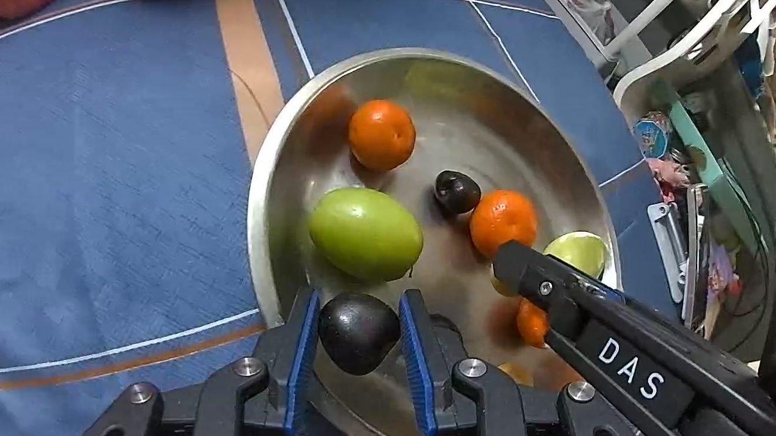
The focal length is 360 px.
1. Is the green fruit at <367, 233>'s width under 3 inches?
Yep.
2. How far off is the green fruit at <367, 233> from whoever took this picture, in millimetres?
147 millimetres.
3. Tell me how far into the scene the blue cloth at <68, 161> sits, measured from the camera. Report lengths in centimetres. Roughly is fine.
14 centimetres.
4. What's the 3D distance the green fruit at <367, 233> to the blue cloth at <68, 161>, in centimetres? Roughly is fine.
15 centimetres.
